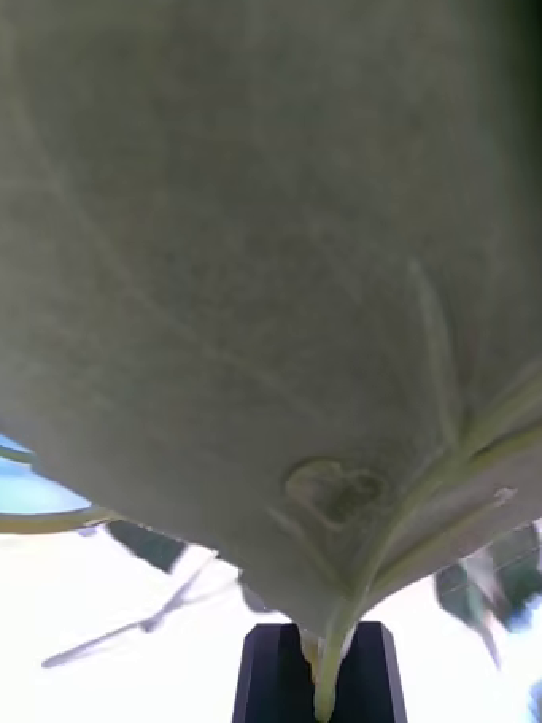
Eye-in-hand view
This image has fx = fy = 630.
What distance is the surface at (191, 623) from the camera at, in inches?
around 19 in
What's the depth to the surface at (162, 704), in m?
around 0.44 m
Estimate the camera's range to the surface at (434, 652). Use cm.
around 37 cm
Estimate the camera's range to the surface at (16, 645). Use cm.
around 55 cm
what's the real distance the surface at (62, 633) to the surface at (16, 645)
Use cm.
around 5 cm
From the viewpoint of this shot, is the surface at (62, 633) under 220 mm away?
nope
